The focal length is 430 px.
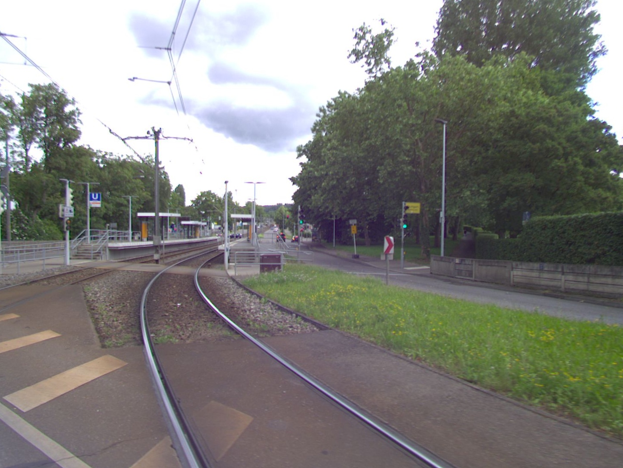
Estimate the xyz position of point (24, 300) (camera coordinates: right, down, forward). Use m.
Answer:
(-6.41, 1.44, 9.34)

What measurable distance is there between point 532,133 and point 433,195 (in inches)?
316

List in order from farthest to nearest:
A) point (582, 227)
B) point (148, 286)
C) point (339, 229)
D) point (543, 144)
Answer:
point (339, 229)
point (543, 144)
point (582, 227)
point (148, 286)

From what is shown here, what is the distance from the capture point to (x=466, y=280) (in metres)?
18.1

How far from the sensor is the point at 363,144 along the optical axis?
28377 millimetres

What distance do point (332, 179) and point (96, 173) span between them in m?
47.2

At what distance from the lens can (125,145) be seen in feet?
80.1

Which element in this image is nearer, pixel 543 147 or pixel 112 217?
pixel 543 147

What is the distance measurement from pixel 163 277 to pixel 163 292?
4143mm

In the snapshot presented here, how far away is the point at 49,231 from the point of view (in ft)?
139

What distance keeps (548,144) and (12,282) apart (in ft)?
79.8

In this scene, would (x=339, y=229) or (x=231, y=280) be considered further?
(x=339, y=229)

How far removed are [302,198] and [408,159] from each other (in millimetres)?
38179

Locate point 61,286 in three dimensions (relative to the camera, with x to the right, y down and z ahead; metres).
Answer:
(-7.25, 1.47, 12.17)

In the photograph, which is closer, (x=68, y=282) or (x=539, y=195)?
(x=68, y=282)

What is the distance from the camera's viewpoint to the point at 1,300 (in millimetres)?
9261

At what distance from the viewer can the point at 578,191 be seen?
2234 cm

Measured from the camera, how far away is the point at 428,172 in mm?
29743

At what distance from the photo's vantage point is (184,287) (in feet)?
41.8

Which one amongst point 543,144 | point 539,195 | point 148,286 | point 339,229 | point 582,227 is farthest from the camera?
point 339,229

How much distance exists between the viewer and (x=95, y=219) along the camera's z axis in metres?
56.8

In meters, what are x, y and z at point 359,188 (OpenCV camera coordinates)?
(3.53, -3.27, 32.15)

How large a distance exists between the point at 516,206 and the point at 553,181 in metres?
2.24
